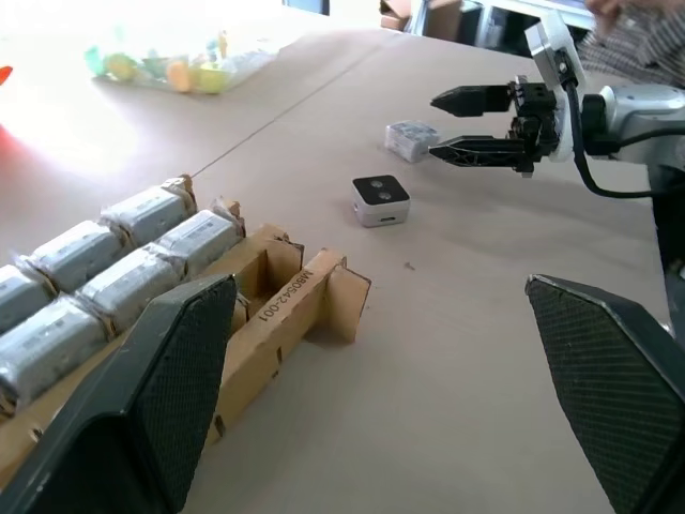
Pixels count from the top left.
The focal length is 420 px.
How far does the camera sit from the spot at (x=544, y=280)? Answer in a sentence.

The estimated depth of the spot at (x=544, y=280) from the camera is 9.2 cm.

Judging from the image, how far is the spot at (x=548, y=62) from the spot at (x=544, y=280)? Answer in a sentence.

The distance separating the spot at (x=548, y=62) and the spot at (x=544, y=280) is roughly 27.9 cm.

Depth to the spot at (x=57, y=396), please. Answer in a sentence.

The camera sees the spot at (x=57, y=396) at a depth of 16.6 cm.

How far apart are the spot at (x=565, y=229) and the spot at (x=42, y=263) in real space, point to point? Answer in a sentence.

The real-world distance between the spot at (x=565, y=229) and the spot at (x=42, y=263) is approximately 36.0 cm.

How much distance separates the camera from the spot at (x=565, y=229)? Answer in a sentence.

The z-distance from the camera to the spot at (x=565, y=229) is 34.6 cm.

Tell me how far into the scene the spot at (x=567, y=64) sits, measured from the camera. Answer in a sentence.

The spot at (x=567, y=64) has a depth from the camera of 30.0 cm.

